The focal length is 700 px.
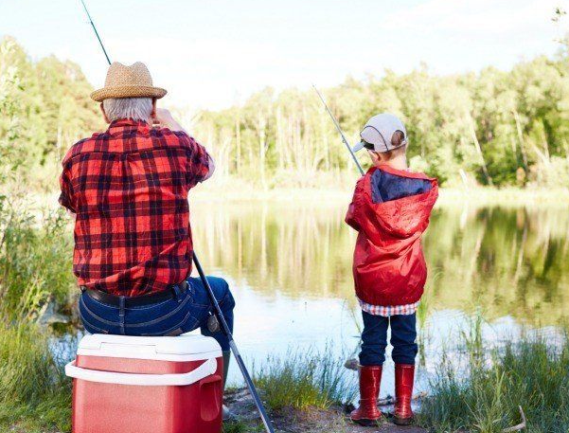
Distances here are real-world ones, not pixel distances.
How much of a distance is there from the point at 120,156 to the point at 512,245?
44.5 feet

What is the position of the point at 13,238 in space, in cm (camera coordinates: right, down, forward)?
(-227, 18, 584)

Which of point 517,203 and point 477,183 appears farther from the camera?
point 477,183

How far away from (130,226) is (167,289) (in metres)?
0.29

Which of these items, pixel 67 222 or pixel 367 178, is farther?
pixel 67 222

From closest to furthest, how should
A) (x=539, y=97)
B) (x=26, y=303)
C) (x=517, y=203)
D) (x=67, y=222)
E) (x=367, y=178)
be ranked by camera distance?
(x=367, y=178) → (x=26, y=303) → (x=67, y=222) → (x=517, y=203) → (x=539, y=97)

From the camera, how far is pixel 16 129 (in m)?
5.79

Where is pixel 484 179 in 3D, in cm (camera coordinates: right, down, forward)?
(1203, -222, 4282)

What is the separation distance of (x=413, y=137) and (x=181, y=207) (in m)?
43.0

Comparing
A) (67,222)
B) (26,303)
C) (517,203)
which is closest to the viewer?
(26,303)

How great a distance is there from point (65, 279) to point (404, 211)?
5328 millimetres

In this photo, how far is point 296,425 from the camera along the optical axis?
3.46 metres

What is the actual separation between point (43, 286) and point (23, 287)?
0.57 metres

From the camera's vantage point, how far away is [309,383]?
12.6ft

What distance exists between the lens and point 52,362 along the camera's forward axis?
4.07 m

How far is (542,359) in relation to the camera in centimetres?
404

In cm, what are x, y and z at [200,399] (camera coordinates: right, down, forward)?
(-33, 71, 273)

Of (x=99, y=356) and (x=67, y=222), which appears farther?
(x=67, y=222)

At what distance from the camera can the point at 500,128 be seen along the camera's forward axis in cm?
4133

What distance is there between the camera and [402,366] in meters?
3.54

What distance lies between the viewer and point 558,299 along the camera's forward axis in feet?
30.0

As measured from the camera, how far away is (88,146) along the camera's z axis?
2745 millimetres

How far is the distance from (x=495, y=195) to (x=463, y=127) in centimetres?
757
